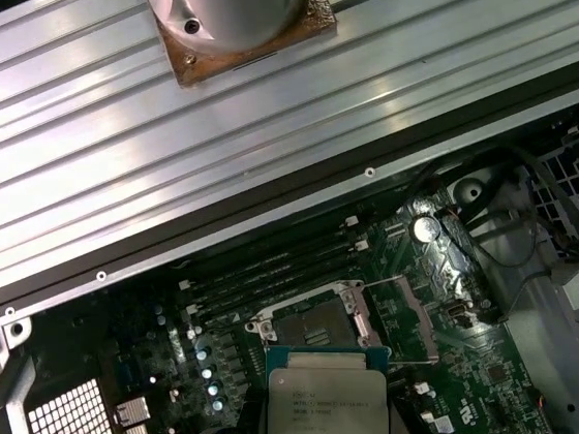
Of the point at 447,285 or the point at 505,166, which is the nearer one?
the point at 447,285

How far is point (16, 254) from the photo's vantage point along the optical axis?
370 millimetres

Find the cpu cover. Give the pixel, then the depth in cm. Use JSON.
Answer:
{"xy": [420, 317], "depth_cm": 32.9}

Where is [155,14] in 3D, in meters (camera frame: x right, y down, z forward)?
(-0.125, -0.189, 0.378)

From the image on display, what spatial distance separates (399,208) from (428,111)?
102 millimetres

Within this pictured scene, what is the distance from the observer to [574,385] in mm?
333

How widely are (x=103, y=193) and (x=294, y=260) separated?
188 millimetres

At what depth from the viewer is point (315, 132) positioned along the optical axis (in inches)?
14.75

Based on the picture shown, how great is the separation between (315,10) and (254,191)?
0.837ft

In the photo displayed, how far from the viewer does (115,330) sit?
13.07 inches

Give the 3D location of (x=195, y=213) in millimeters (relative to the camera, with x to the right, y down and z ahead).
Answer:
(-45, -2, 195)

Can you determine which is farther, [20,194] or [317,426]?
[20,194]

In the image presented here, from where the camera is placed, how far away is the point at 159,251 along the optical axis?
195mm

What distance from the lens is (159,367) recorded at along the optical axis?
33.4 cm

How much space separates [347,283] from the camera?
1.088ft

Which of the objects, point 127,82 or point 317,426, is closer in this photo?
point 317,426

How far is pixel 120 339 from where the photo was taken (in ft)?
1.103

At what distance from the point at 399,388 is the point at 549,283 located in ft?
0.496
